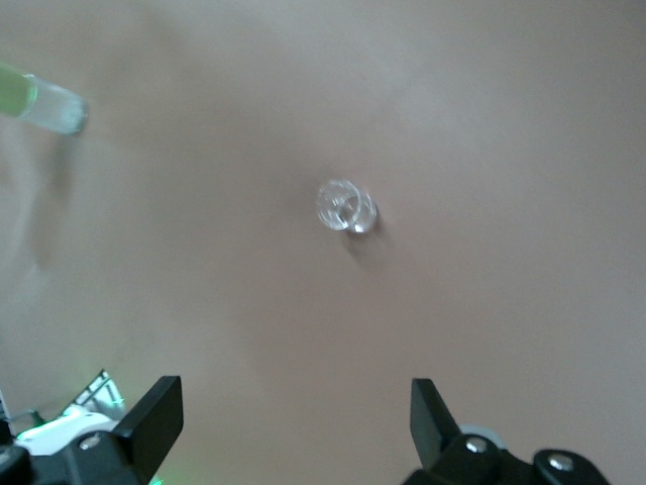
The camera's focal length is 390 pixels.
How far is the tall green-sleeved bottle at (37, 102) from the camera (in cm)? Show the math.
Real size: about 7.1 cm
Edge pixels: (29, 122), (47, 82)
Size in pixels = sqrt((47 - 29)^2 + (122 - 82)^2) = 44 px
Distance = focal length * real size / size in pixels = 390 * 7.1 / 44 = 62.9 cm
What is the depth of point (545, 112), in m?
0.37
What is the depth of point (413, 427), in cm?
14.4
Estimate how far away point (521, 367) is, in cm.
35.9
